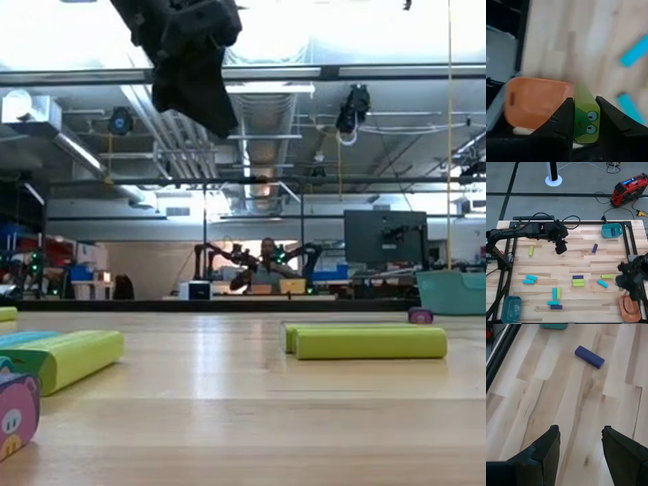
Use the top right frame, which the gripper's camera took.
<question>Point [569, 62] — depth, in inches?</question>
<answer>12.8 in.</answer>
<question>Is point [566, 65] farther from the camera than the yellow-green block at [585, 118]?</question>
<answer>Yes.</answer>
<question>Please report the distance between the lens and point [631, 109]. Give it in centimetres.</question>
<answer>30.0 cm.</answer>
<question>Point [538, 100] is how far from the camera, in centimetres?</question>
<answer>35.1 cm.</answer>
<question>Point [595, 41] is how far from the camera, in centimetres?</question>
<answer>30.6 cm.</answer>
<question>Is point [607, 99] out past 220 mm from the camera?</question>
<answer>Yes.</answer>
